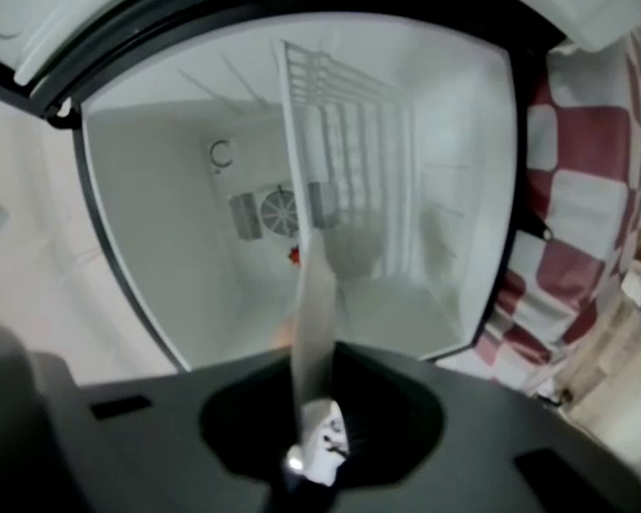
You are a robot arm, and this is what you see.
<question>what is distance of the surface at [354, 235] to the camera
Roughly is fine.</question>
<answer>Roughly 0.36m.</answer>
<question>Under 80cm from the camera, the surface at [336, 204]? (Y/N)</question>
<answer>Y.</answer>
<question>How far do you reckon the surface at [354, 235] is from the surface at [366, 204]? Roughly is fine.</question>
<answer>~0.06m</answer>
